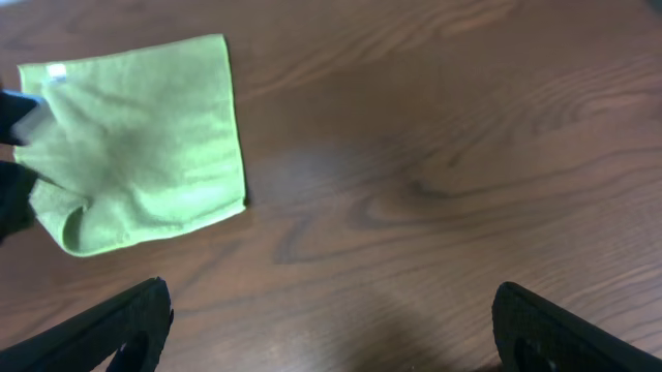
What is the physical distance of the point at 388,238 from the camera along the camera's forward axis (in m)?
0.368

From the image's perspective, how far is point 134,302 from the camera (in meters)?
0.079

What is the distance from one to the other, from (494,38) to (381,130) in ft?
0.689

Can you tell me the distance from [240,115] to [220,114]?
2.5cm

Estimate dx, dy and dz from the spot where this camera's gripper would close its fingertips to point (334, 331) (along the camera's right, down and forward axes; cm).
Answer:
(0.7, 11.4, 24.5)

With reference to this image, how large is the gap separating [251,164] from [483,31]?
1.184 ft

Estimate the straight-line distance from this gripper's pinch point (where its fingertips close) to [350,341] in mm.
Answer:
271

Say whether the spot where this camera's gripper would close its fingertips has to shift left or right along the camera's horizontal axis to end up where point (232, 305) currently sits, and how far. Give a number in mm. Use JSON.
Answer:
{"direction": "left", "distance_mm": 102}

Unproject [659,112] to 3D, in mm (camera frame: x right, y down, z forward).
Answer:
(392, -86, 395)

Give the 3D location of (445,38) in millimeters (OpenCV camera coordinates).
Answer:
(161, -200, 457)

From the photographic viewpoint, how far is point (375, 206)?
382 millimetres

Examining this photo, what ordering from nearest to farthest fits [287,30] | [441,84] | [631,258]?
[631,258] < [441,84] < [287,30]

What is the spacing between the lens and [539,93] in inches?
16.38

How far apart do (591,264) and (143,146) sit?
536mm

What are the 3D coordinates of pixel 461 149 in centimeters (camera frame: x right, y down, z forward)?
(15.9, -4.2, 39.8)

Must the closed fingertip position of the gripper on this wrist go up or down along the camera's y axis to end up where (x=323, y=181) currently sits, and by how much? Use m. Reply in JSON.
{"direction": "up", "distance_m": 0.039}

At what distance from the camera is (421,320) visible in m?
0.336

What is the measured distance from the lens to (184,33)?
0.499 m

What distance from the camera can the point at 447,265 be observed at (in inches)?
13.91

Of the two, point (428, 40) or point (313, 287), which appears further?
point (428, 40)

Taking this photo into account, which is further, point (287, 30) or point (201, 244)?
point (287, 30)

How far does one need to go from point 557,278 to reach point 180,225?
1.339 ft

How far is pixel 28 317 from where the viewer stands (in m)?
0.368

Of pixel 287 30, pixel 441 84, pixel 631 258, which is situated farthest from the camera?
pixel 287 30

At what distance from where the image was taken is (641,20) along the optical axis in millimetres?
442

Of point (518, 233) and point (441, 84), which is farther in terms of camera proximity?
point (441, 84)

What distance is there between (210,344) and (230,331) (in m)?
0.023
